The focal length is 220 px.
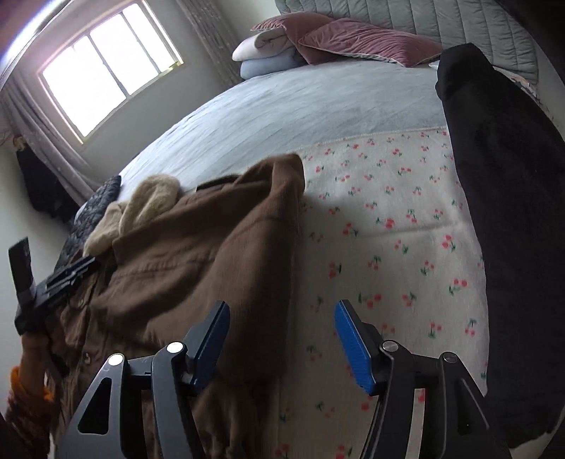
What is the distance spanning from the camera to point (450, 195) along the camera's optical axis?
0.181m

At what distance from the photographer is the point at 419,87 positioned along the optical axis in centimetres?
35.6

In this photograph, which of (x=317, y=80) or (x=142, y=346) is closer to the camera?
(x=142, y=346)

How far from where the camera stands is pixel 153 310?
0.200 m

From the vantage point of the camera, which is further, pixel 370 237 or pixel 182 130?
pixel 182 130

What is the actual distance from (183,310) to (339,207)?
7.32 inches

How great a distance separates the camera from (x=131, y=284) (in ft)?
0.769

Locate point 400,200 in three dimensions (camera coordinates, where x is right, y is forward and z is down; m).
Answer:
(0.124, 0.203, -0.048)

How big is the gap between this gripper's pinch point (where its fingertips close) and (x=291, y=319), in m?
0.053

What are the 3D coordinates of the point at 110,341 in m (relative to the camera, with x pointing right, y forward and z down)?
(-0.240, 0.206, 0.134)

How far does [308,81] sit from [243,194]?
68.3 centimetres

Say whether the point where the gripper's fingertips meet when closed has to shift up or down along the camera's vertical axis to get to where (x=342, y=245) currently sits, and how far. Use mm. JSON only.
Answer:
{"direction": "up", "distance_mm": 36}

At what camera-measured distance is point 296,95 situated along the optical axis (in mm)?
547

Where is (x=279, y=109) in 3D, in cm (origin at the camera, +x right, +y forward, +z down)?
(-1.0, 49.8, -35.9)

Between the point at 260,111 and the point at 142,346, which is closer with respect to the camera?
the point at 142,346

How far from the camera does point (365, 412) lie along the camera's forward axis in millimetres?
113

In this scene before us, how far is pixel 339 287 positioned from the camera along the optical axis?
177mm

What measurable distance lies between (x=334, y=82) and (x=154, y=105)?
6.523 feet

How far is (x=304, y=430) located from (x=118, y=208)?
0.524m

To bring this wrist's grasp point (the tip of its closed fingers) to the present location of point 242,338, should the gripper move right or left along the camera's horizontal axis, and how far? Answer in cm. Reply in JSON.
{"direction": "left", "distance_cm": 2.8}

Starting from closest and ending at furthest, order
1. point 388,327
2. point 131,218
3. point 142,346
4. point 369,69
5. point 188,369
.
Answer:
point 188,369 < point 388,327 < point 142,346 < point 131,218 < point 369,69

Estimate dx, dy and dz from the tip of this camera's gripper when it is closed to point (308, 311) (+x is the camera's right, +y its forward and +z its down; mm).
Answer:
(19, 46, 19)

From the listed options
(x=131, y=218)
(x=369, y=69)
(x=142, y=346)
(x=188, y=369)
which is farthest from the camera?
(x=369, y=69)

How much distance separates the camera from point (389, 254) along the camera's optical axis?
177 millimetres

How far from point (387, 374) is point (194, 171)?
1.665ft

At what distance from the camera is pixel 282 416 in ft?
0.427

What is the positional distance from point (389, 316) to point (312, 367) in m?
0.071
